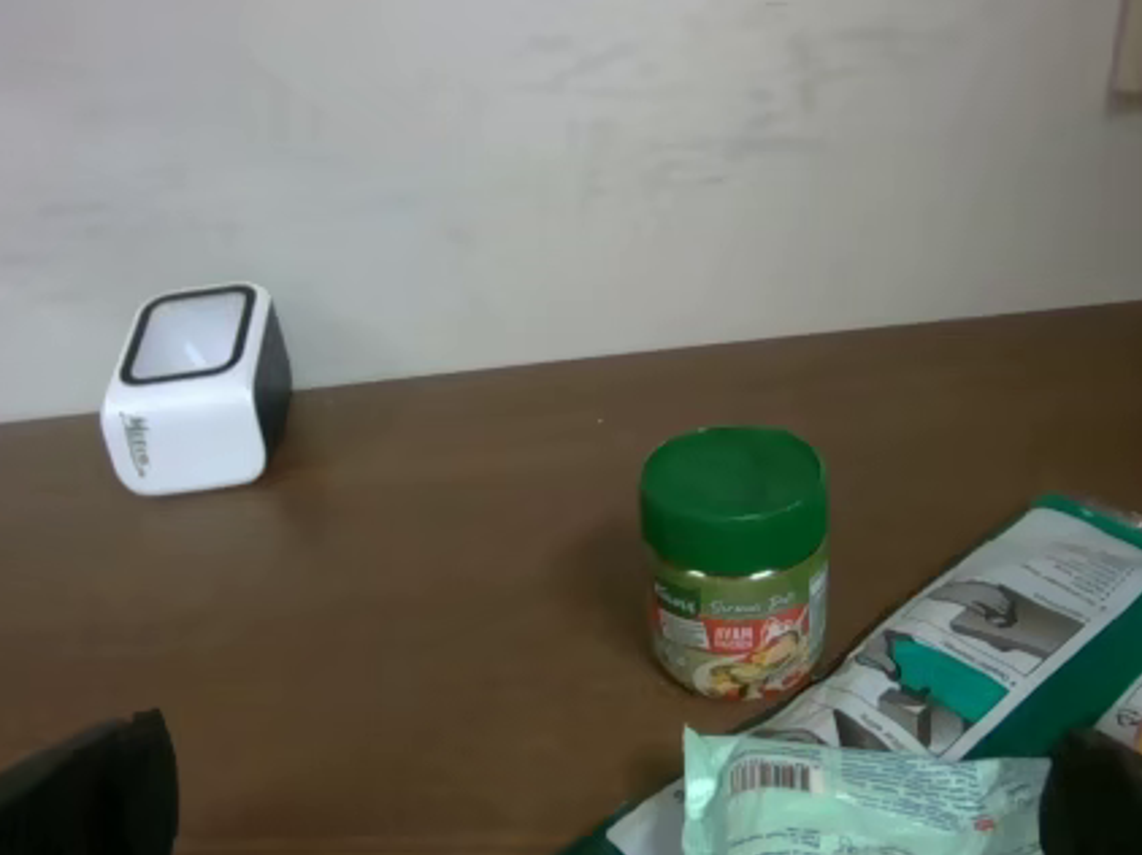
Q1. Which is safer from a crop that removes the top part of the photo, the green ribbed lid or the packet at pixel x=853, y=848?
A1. the packet

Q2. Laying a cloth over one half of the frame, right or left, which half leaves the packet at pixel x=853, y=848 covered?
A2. right

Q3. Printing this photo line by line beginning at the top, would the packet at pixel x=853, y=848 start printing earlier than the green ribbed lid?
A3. no

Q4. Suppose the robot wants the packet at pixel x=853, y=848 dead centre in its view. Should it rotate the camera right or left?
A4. right

